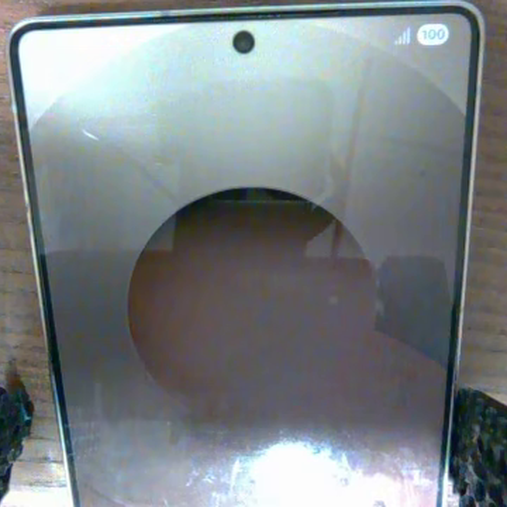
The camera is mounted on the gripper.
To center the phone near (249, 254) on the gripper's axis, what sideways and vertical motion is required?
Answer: Right by 0.1 in, then up by 1.4 in
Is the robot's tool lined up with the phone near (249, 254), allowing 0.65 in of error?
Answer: Nope
